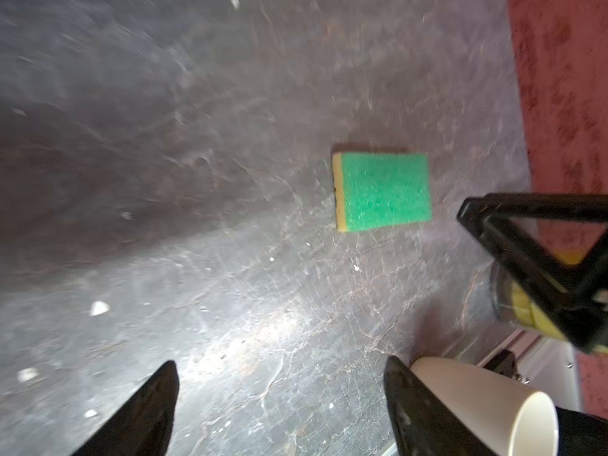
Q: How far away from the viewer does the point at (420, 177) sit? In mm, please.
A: about 288mm
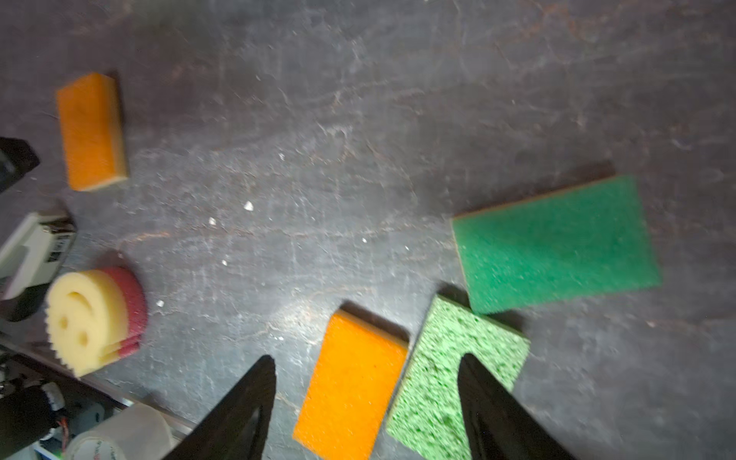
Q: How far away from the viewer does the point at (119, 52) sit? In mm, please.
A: about 309mm
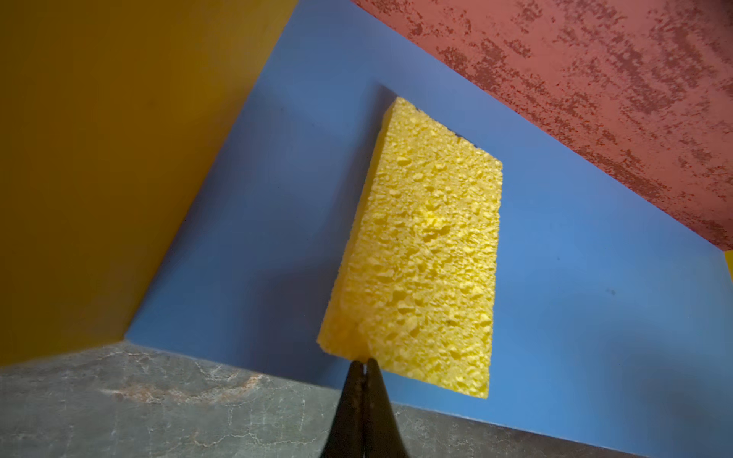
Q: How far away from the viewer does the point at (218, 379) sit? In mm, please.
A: about 207mm
